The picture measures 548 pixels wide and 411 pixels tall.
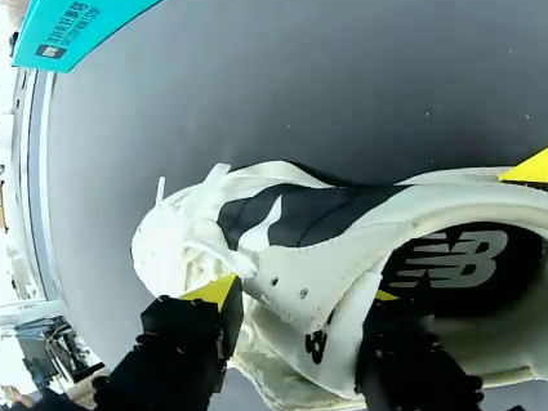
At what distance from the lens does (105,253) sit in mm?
337

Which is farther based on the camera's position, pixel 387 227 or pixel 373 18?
pixel 373 18

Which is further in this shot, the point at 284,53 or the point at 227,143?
the point at 227,143

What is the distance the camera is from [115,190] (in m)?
0.297

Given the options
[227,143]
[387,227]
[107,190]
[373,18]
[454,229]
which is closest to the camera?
[387,227]

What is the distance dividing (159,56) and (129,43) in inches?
3.29

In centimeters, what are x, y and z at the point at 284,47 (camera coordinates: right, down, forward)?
(0.6, -11.1, 16.8)

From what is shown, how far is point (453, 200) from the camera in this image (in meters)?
0.071

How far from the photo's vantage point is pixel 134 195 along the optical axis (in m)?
0.274

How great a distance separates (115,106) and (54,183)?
1.105 ft

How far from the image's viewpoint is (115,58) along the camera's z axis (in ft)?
0.921

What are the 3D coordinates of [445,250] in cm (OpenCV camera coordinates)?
(8.0, 2.4, 11.0)

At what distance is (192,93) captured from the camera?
0.214 meters

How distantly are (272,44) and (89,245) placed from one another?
15.85 inches

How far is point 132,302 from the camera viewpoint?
316mm

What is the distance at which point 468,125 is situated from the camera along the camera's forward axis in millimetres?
121

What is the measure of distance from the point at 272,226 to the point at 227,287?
31mm

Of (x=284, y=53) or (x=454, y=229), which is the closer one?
(x=454, y=229)

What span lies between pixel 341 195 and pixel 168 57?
230 mm

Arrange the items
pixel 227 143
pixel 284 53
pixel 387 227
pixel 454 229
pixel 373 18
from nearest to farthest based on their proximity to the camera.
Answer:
pixel 387 227
pixel 454 229
pixel 373 18
pixel 284 53
pixel 227 143

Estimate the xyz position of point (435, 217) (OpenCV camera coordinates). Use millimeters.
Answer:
(48, 5, 72)

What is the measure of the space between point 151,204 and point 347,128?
0.667ft

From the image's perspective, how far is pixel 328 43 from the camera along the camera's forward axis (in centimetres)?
15.3
